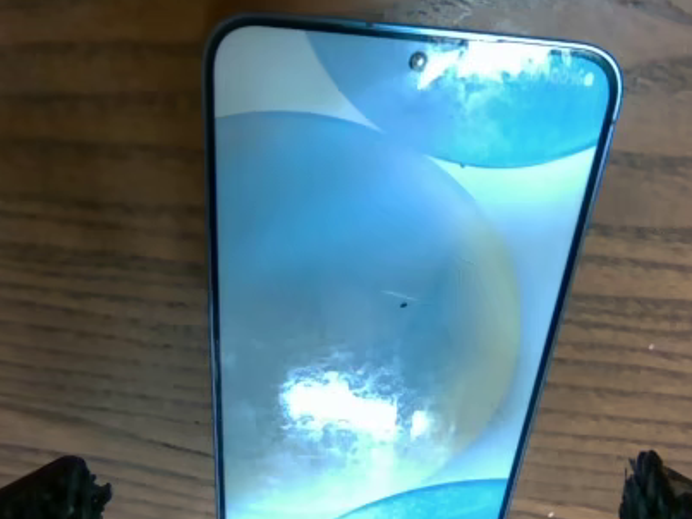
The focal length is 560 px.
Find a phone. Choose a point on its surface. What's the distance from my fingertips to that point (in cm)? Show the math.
Where the fingertips would meet: at (362, 489), depth ~ 9.5 cm
Phone: at (409, 141), depth ~ 10.1 cm
Forward = object depth - fingertip depth = 10.1 - 9.5 = 0.6 cm
Right of the fingertips ~ 0.9 cm
Down from the fingertips ~ -6.1 cm
Total distance = sqrt(forward**2 + right**2 + down**2) = sqrt(0.6**2 + 0.9**2 + (-6.1)**2) = 6.2 cm
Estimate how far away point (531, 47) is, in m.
0.096
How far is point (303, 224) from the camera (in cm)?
10.8
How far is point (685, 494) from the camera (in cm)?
8.1
